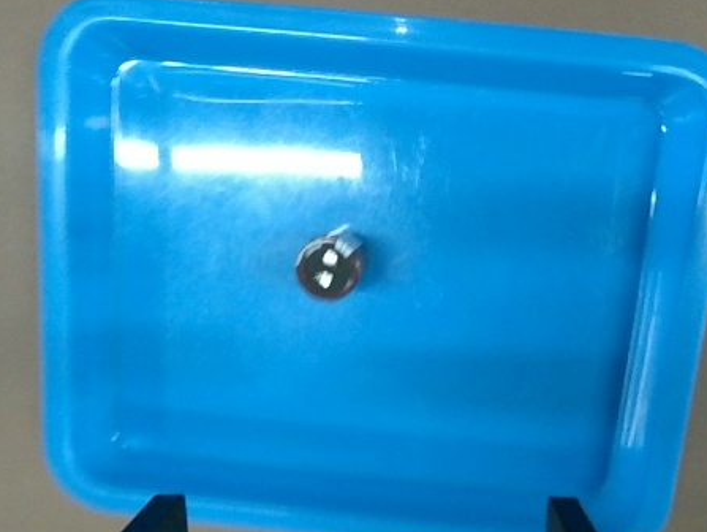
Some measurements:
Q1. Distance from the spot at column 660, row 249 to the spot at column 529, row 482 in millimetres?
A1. 147

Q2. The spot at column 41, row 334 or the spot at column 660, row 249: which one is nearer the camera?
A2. spot at column 660, row 249

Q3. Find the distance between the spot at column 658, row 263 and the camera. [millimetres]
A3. 305

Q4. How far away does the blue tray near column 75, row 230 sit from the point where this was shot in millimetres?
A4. 323

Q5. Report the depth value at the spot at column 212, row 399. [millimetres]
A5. 350

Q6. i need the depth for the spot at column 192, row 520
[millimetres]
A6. 331

